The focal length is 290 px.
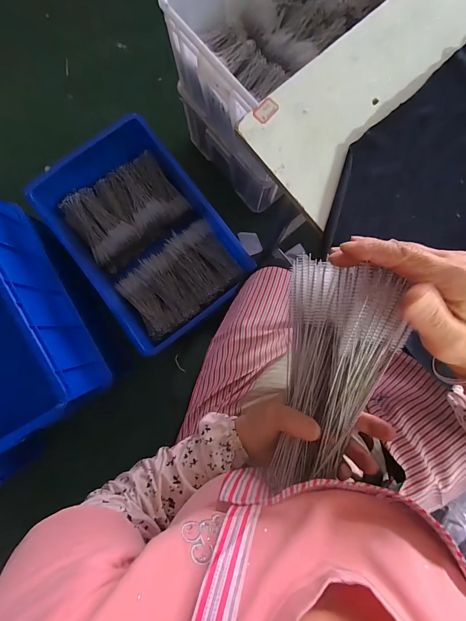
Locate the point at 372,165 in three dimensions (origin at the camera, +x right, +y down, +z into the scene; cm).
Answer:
(19.7, -20.5, 41.6)

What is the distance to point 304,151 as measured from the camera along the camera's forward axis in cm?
42.2

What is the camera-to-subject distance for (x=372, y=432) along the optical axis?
279 millimetres

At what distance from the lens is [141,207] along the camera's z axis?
0.94 m

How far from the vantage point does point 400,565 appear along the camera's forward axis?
197 millimetres

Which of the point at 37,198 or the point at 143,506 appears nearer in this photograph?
the point at 143,506

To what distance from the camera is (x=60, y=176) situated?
87.0 centimetres

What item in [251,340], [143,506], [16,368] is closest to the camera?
[143,506]

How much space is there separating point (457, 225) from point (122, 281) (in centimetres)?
85.7

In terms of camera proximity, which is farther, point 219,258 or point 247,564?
point 219,258

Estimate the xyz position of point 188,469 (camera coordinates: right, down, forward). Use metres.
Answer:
(-0.049, 0.173, 0.320)

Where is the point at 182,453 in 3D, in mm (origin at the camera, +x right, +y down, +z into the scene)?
(-57, 161, 333)

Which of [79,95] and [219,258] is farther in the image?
[79,95]

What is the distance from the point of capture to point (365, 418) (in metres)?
0.28

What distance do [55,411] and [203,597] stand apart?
552mm

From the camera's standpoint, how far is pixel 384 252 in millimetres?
202

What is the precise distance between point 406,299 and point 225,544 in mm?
190

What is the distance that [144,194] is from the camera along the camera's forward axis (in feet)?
3.10

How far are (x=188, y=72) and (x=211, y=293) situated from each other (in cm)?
58.3

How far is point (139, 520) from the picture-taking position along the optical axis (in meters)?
0.29

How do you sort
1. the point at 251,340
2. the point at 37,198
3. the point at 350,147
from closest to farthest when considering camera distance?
the point at 350,147 < the point at 251,340 < the point at 37,198

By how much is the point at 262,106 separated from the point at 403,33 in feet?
0.77

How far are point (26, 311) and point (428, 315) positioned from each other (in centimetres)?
70.7
